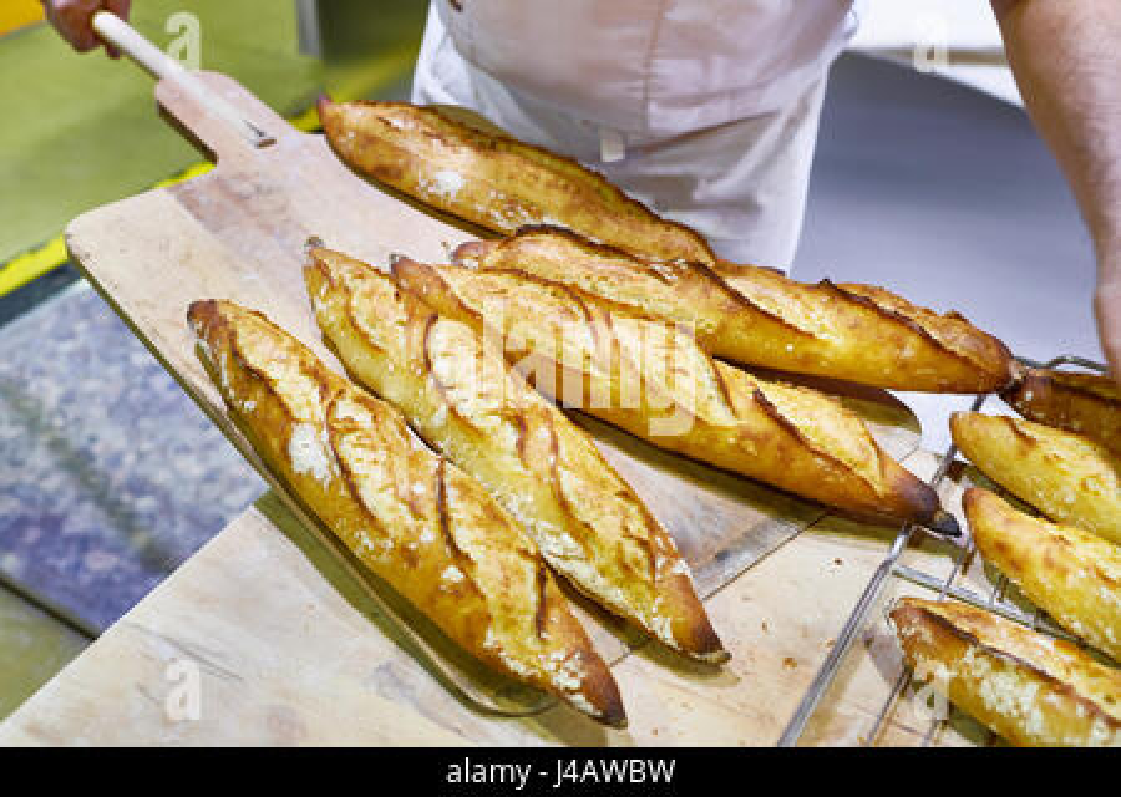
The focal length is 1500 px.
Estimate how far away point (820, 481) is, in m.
0.909
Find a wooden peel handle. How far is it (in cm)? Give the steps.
Pixel: (173, 73)
Opposite edges: (95, 16), (270, 143)
Span in the image = √((270 - 95)² + (143 - 16)²) = 216 px
Real span ≈ 16.9 cm
Depth = focal length · real span / span in the image = 1500 · 16.9 / 216 = 117.4 cm
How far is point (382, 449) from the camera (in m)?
0.885
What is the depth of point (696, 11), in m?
1.052
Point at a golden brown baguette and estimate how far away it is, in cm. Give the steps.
Pixel: (678, 389)
Opposite edges: (394, 265), (947, 519)
Span in the image = √((947 - 394)² + (519 - 265)²) = 609 px
Real span ≈ 38.1 cm
Depth = focal length · real span / span in the image = 1500 · 38.1 / 609 = 93.8 cm
